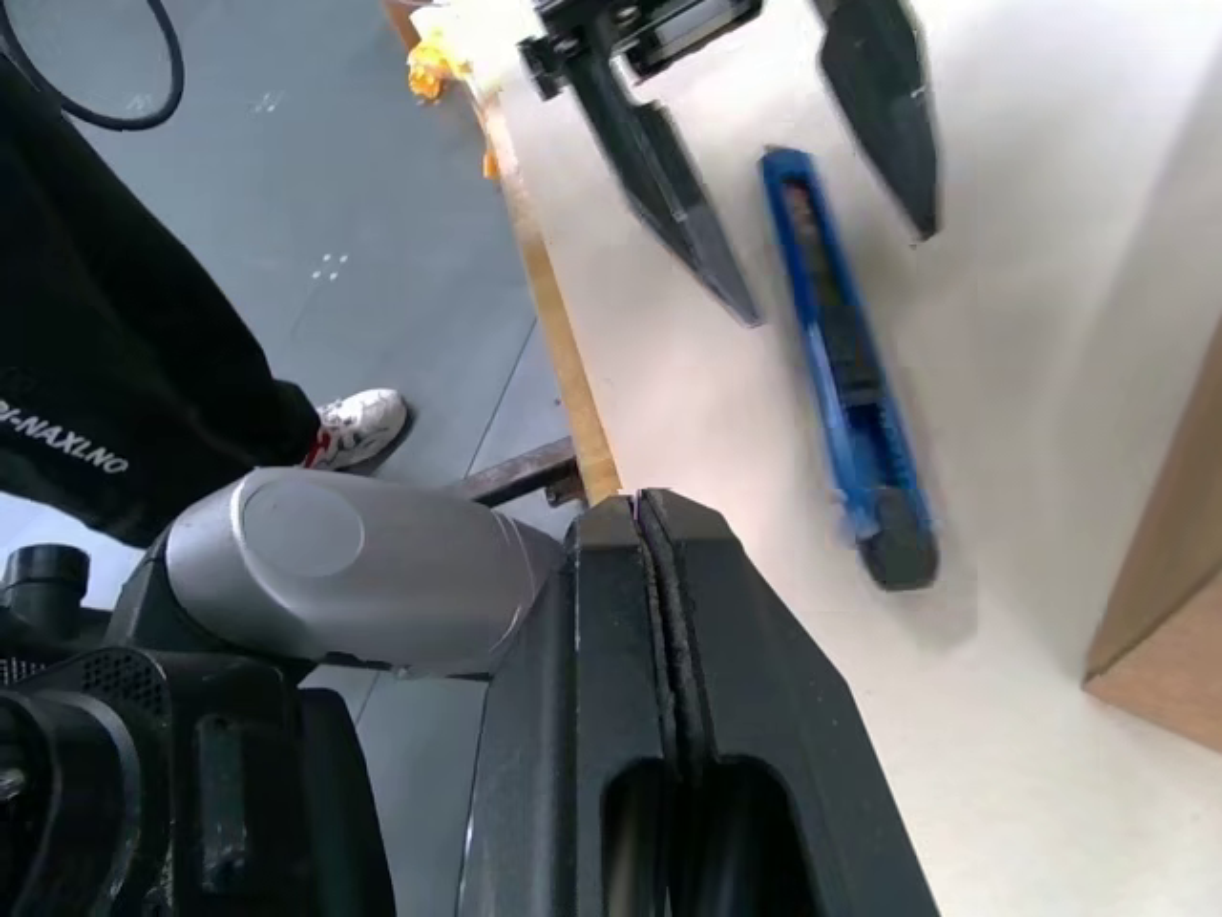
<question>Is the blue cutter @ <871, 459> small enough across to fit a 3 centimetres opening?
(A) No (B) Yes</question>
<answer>(B)</answer>
